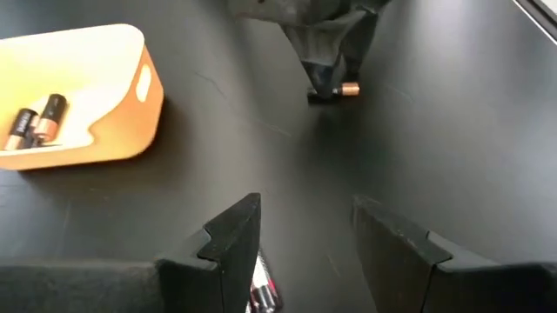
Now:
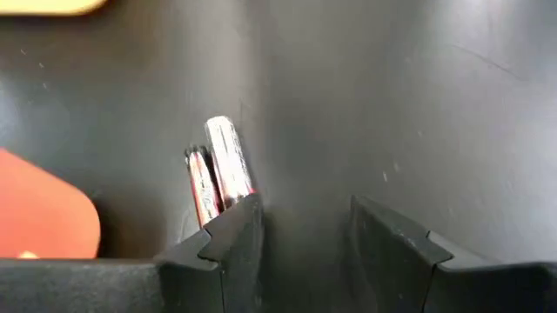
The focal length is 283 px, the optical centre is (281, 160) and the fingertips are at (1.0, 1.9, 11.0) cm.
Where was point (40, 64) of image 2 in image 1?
[105, 197]
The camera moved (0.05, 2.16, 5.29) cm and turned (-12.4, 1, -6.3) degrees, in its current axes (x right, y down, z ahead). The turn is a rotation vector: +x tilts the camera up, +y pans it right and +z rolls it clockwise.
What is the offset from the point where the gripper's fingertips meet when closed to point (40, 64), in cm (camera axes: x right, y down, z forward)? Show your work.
Match in image 1: (105, 197)
Lens distortion: small
With the camera's turn undone = (105, 197) rotated by (12.4, -1, 6.3) degrees = (98, 116)
Shift in x = 98 - 40 = 58 px
Pixels from centre = 98 - 281 = -183 px
Depth = (focal length * move right - pixels from centre * move ahead) / shift = (283 * 0.05 - (-183) * 5.29) / 58 = (14.15 - (-968.07)) / 58 = 982.22 / 58 = 16.9 cm
Right of the camera ~ -14.6 cm
Down from the camera ~ -5.8 cm
Offset = (right, down, depth) - fingertips = (-14.6, -5.8, 16.9) - (1.0, 1.9, 11.0) = (-15.6, -7.7, 5.9) cm
Is that point where the fingertips would close? no
